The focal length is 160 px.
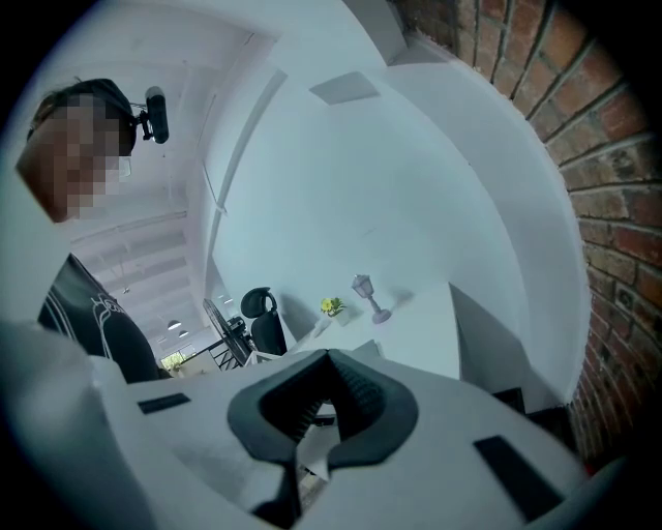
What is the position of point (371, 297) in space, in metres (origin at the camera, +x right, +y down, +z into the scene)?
(0.142, 0.109, 0.533)

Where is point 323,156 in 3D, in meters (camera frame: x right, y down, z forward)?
(-0.035, -0.470, 0.590)

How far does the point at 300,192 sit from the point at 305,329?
85.0 cm

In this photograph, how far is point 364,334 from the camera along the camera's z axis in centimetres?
50.4

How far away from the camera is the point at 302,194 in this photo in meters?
0.708

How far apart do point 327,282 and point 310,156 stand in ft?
1.973

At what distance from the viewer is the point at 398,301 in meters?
0.579

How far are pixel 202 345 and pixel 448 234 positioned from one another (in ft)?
23.892

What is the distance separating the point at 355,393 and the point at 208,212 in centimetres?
200.8

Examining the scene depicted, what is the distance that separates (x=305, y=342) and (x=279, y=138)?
1100mm

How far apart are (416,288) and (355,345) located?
0.993 feet

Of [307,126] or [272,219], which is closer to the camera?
[307,126]

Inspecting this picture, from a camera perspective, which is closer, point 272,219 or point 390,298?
point 390,298

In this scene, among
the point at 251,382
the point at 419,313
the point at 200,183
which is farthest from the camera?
the point at 200,183

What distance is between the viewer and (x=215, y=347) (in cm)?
221.7

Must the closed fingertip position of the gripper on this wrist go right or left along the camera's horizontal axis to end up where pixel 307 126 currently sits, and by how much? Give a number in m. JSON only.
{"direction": "left", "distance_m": 0.103}

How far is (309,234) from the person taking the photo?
2.473 ft

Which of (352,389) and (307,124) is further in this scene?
(307,124)

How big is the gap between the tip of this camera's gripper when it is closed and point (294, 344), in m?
1.258

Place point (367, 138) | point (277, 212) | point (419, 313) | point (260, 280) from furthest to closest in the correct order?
1. point (260, 280)
2. point (277, 212)
3. point (367, 138)
4. point (419, 313)

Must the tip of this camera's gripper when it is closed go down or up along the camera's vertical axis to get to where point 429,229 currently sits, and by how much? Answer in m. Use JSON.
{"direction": "up", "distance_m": 0.175}

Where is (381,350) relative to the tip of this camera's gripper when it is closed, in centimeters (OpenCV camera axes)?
(13.5, 16.4, 26.0)

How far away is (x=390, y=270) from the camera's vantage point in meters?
0.578

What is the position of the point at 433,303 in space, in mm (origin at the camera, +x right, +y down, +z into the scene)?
(304, 110, 409)

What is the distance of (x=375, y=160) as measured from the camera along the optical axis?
48.5cm

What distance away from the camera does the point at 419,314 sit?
412mm

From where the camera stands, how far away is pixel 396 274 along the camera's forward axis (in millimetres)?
569
